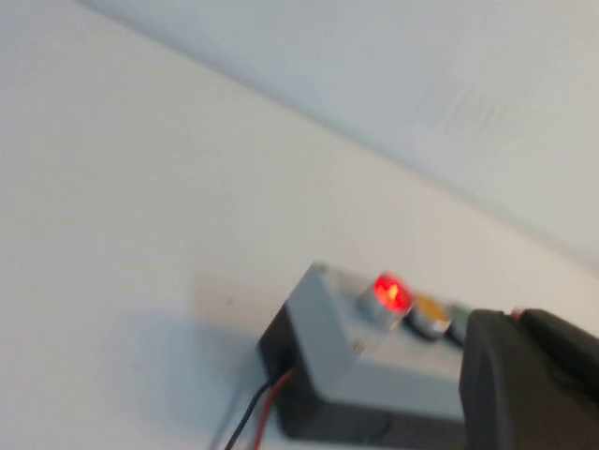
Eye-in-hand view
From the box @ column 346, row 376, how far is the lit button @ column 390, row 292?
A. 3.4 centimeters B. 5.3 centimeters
B. 5.3 centimeters

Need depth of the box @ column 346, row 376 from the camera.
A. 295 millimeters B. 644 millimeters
A. 295 millimeters

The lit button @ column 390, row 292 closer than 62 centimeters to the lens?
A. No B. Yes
B. Yes

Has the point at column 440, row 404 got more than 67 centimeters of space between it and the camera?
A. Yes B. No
B. No

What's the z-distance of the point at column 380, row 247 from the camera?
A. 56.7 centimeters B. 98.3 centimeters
A. 56.7 centimeters

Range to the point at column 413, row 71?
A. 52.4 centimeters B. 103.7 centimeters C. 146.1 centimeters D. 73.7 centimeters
D. 73.7 centimeters

